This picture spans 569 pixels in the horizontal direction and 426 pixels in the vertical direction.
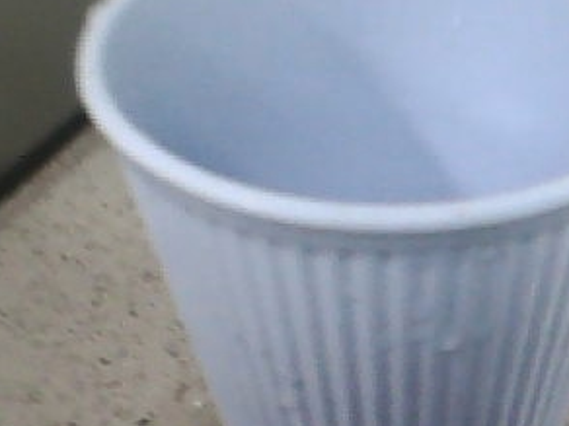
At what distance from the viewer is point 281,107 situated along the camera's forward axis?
0.17 m

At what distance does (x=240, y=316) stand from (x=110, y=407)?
0.11 metres

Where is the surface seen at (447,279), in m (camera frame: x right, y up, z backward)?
(0.019, -0.008, -0.108)

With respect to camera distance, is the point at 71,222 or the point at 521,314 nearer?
the point at 521,314

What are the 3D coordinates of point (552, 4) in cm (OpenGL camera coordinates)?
(4.3, 3.4, -15.3)

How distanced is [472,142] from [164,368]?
0.10 m

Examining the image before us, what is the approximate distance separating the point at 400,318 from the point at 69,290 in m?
0.16

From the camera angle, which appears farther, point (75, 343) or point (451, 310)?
point (75, 343)

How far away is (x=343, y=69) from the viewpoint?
0.565 ft

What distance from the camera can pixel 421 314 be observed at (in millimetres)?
113

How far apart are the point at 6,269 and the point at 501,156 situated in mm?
150

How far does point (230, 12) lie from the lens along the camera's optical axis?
0.16m

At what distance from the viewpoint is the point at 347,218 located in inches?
4.05

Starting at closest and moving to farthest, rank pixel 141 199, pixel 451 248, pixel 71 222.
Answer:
pixel 451 248, pixel 141 199, pixel 71 222

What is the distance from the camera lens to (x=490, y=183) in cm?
17.3

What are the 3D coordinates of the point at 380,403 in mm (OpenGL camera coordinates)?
(13, -26, -127)

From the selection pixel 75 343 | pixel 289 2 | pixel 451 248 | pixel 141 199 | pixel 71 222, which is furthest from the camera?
pixel 71 222

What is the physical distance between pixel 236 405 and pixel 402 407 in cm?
3.0

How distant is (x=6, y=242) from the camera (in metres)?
0.28

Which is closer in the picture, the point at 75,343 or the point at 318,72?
the point at 318,72

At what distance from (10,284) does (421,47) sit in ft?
0.46

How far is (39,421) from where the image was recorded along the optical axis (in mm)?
223

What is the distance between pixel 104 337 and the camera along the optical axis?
9.58 inches
